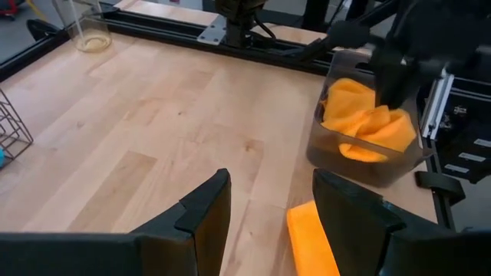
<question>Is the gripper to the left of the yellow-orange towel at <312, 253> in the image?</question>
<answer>Yes</answer>
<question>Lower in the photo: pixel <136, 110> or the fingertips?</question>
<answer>The fingertips</answer>
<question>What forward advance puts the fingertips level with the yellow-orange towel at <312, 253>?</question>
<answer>9.8 cm</answer>
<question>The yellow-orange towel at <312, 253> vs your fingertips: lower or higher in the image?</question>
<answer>Lower</answer>
